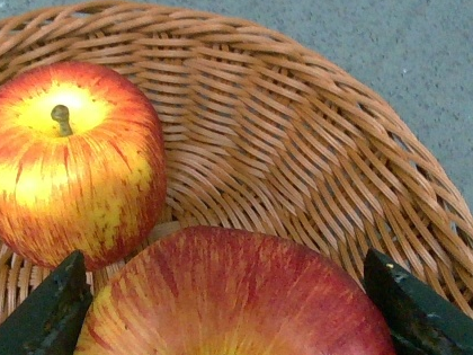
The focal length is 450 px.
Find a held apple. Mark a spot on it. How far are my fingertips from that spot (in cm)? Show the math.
Where the fingertips would meet: pixel (221, 243), depth ~ 10.2 cm
Held apple: pixel (238, 337), depth ~ 7.5 cm
Forward = object depth - fingertip depth = 7.5 - 10.2 = -2.7 cm
Right of the fingertips ~ 0.0 cm
Down from the fingertips ~ 1.1 cm
Distance = sqrt(forward**2 + right**2 + down**2) = sqrt((-2.7)**2 + 0.0**2 + 1.1**2) = 2.9 cm
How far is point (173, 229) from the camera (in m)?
0.203
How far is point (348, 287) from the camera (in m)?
0.081
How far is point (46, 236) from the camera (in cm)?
13.9
